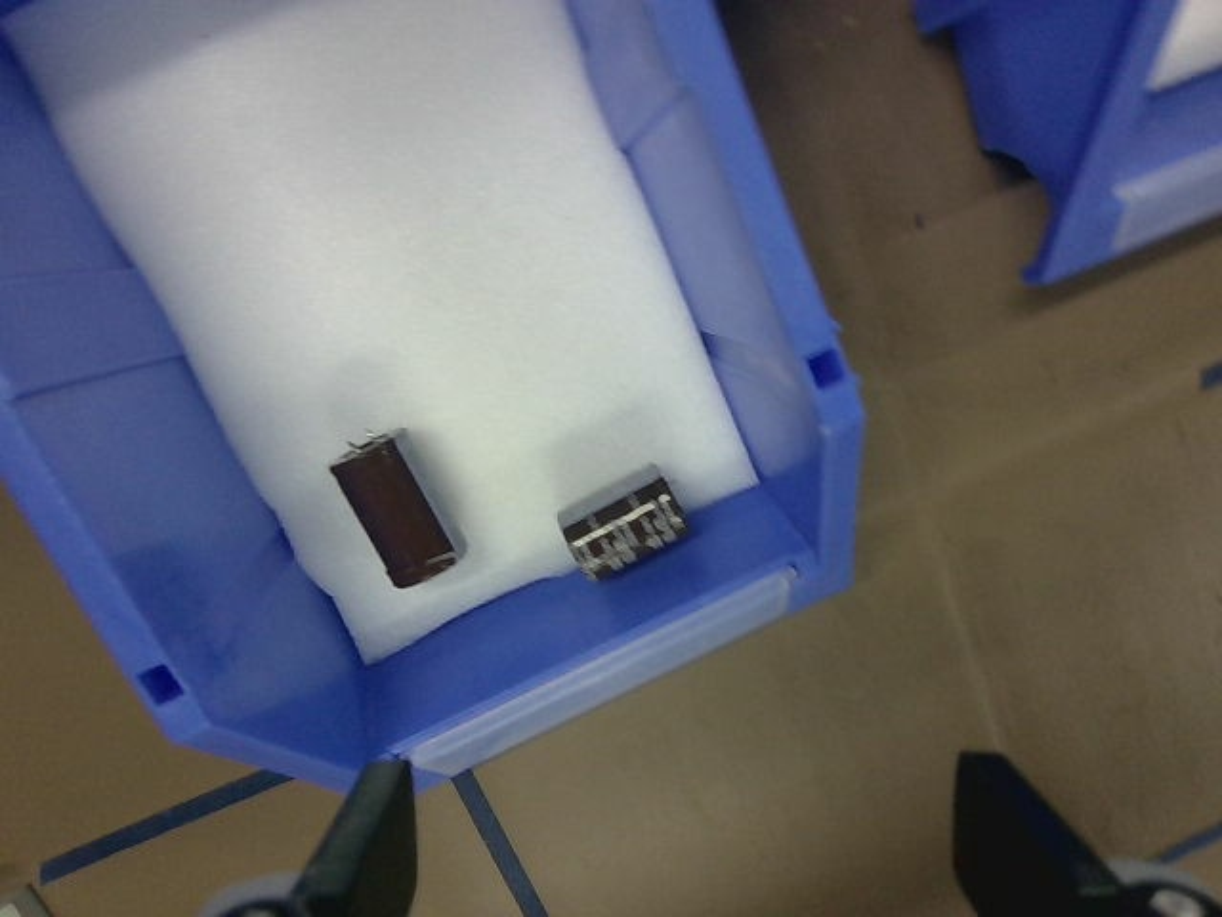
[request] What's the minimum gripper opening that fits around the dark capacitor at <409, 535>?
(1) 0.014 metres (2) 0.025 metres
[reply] 2
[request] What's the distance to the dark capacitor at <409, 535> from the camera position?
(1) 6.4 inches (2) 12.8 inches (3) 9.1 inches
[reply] 2
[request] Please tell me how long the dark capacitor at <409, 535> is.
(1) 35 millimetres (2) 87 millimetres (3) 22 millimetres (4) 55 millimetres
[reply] 4
